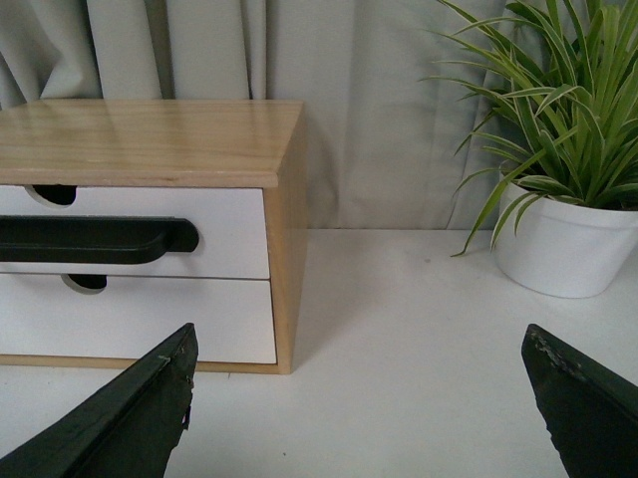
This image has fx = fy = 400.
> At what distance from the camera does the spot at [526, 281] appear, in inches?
about 20.0 inches
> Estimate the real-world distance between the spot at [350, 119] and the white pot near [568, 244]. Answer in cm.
about 31.4 centimetres
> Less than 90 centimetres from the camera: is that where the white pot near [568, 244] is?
yes
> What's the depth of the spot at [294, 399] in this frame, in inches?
about 14.4 inches
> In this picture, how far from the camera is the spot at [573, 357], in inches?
about 3.3 inches
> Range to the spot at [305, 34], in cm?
about 48.8 centimetres
